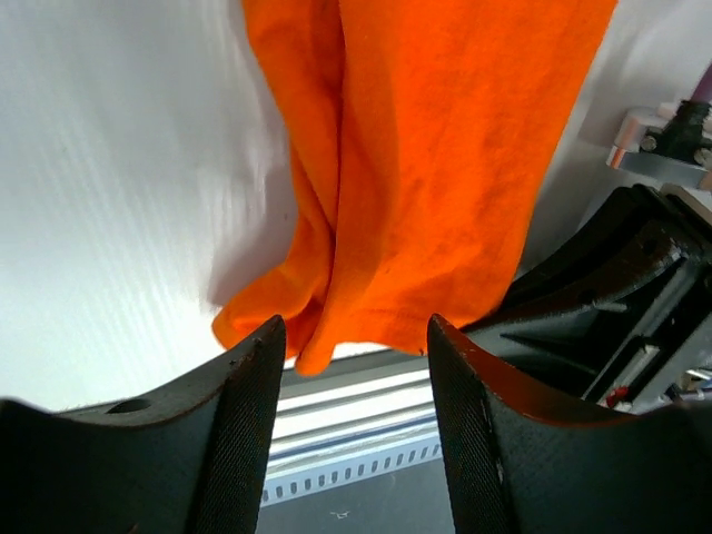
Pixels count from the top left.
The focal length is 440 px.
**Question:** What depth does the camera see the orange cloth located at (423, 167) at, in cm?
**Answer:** approx. 17.9 cm

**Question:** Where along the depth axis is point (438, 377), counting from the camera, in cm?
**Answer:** approx. 13.0 cm

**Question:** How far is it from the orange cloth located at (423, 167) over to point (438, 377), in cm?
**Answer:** approx. 8.9 cm

